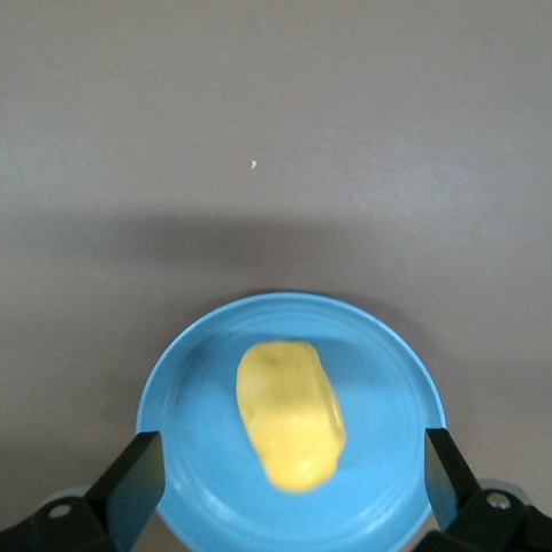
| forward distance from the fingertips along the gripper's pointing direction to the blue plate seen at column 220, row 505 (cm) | 12.7 |
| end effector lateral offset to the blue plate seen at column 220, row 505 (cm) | 5.9 to the left |
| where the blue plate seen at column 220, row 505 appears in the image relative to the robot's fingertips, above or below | below |
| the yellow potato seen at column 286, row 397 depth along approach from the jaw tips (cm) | 8.5 |
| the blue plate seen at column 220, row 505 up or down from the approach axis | down |
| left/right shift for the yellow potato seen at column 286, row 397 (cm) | 0.9 to the left |
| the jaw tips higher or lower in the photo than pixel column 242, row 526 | higher |
